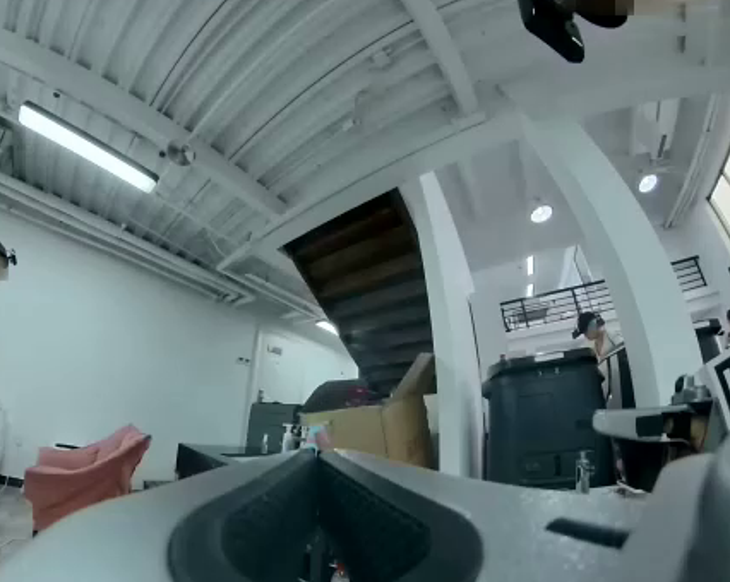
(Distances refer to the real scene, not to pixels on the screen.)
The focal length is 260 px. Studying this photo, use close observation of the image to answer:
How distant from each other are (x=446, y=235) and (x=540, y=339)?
6120 mm

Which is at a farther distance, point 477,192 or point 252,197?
point 477,192

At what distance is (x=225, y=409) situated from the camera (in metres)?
2.62

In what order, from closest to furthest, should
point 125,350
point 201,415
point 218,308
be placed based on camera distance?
1. point 125,350
2. point 201,415
3. point 218,308

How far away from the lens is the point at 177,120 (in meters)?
1.39

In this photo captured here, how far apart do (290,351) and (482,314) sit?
9.264 ft

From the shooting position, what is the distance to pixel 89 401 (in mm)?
1385

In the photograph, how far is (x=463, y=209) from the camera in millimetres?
3558

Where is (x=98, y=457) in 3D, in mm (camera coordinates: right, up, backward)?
(-1643, -1029, -870)

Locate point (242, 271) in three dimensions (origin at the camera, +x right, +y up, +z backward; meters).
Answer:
(-1.462, 0.269, -2.895)

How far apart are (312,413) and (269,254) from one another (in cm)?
179.4

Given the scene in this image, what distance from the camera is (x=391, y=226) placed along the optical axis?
7.629ft

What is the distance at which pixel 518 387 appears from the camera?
1086 millimetres

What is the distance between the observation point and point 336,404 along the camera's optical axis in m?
1.49

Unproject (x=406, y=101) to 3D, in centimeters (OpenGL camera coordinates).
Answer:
(31.5, 124.1, -156.2)

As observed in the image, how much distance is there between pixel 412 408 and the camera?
1.25 meters

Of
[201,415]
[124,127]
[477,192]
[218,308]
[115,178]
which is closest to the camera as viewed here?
[124,127]

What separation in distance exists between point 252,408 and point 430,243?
5.672ft

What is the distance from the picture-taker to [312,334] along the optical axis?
4.45 m

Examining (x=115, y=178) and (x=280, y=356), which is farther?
(x=280, y=356)

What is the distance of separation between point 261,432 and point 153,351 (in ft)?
5.31

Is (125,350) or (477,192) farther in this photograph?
(477,192)

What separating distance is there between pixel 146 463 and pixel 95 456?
1095mm
